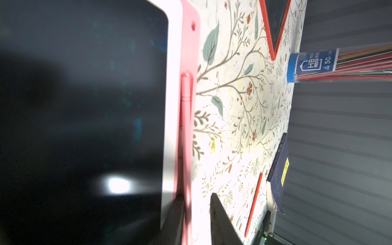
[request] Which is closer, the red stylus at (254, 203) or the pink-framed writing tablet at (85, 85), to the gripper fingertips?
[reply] pink-framed writing tablet
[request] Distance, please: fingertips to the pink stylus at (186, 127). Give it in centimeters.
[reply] 4.9
